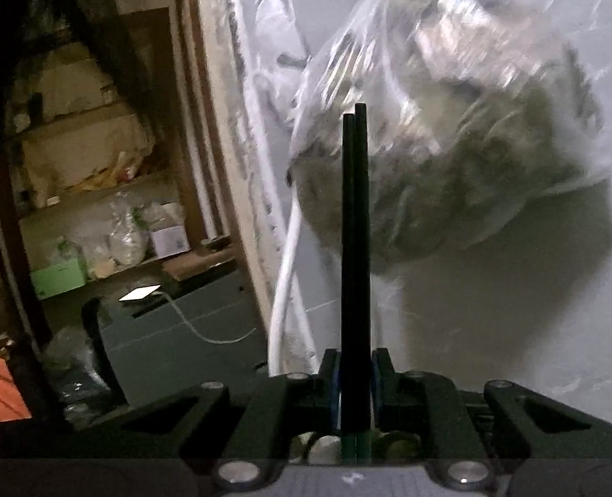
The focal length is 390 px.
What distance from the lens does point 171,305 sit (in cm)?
96.0

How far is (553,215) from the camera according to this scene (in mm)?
291

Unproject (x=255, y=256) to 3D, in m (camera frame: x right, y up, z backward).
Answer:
(-0.084, -0.012, -0.651)

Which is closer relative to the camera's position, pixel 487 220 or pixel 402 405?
pixel 402 405

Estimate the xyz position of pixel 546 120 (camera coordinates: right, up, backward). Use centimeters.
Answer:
(14.0, 7.8, -19.2)

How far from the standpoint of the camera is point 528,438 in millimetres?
58

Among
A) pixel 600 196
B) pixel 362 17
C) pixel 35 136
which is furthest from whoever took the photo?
pixel 35 136

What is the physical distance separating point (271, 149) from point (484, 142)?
1.485ft

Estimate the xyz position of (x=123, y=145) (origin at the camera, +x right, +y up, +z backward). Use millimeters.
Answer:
(-878, 492, -1686)

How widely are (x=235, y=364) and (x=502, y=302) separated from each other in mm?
811

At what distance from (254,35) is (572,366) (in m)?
0.630

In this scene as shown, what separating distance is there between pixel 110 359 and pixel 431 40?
3.223 feet

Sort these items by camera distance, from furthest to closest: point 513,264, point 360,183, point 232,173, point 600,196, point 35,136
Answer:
point 35,136 > point 232,173 > point 513,264 > point 600,196 > point 360,183

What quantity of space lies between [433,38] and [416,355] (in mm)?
448

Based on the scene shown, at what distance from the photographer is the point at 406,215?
27.3 cm

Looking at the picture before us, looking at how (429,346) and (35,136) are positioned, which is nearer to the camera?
(429,346)

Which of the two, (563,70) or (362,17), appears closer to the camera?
(563,70)

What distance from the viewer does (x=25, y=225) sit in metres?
1.479

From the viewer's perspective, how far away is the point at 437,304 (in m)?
0.472

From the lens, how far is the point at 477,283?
40.1cm

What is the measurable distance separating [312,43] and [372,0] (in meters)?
0.285

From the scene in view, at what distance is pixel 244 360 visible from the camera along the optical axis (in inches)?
41.04

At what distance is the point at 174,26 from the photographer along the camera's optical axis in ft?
5.325
